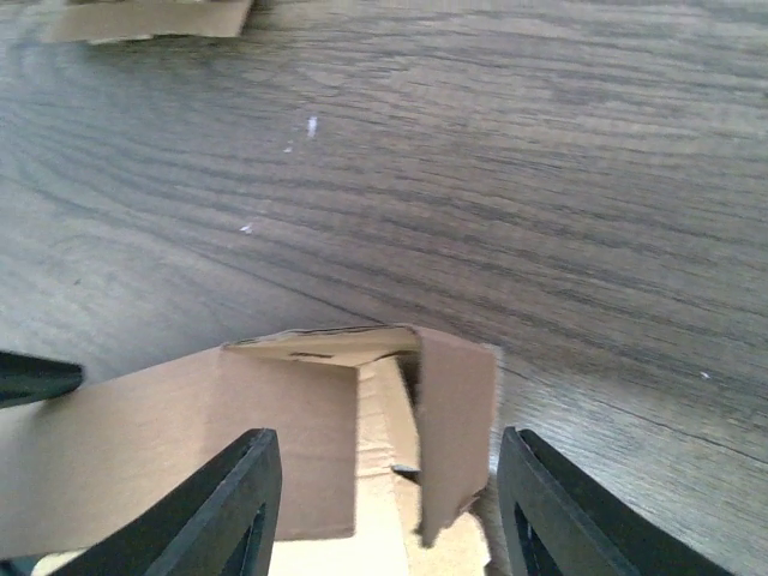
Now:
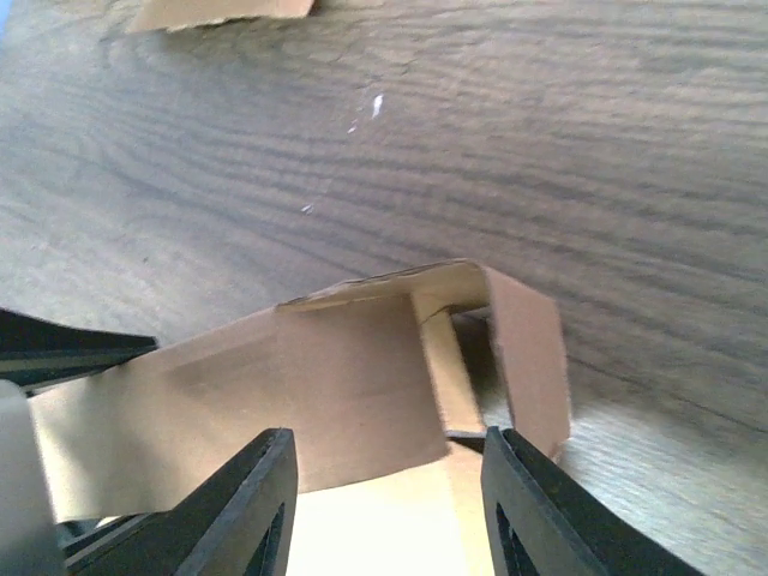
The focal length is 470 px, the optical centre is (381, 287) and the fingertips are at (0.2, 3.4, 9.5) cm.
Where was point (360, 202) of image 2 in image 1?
[299, 222]
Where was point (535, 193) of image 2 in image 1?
[464, 214]
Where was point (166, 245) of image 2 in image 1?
[99, 267]
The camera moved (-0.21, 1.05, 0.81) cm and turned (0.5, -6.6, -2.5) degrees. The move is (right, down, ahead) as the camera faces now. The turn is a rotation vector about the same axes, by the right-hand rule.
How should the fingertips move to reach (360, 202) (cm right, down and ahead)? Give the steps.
In image 1: (299, 222)
Lens distortion: small
With the camera's turn undone = (299, 222) rotated by (-0.5, 6.6, 2.5) degrees = (357, 225)
Parallax in y = 225 - 202 = 23 px
Pixels from centre = 225 - 287 = -62 px
Depth = (focal length * move down - pixels from centre * move ahead) / parallax = (470 * 1.05 - (-62) * 0.81) / 23 = (493.5 - (-50.22)) / 23 = 543.72 / 23 = 23.6 cm
Right of the camera = (x - centre x) * depth / focal length = (360 - 381) * 23.6 / 470 = -1.1 cm
Down from the camera = (y - centre y) * depth / focal length = (202 - 287) * 23.6 / 470 = -4.3 cm
From the fingertips = (right, down, depth) - fingertips = (-1.1, -4.3, 23.6) - (0.2, 3.4, 9.5) = (-1.3, -7.7, 14.1) cm
Between the fingers? no
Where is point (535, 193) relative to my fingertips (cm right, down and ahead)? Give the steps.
In image 1: (464, 214)
Lens distortion: small
With the camera's turn undone = (464, 214) rotated by (-0.5, 6.6, 2.5) degrees = (524, 221)
Parallax in y = 221 - 193 = 28 px
Pixels from centre = 221 - 287 = -66 px
Depth = (focal length * move down - pixels from centre * move ahead) / parallax = (470 * 1.05 - (-66) * 0.81) / 28 = (493.5 - (-53.46)) / 28 = 546.96 / 28 = 19.5 cm
Right of the camera = (x - centre x) * depth / focal length = (535 - 381) * 19.5 / 470 = 6.4 cm
Down from the camera = (y - centre y) * depth / focal length = (193 - 287) * 19.5 / 470 = -3.9 cm
From the fingertips = (right, down, depth) - fingertips = (6.4, -3.9, 19.5) - (0.2, 3.4, 9.5) = (6.2, -7.3, 10.0) cm
Between the fingers? no
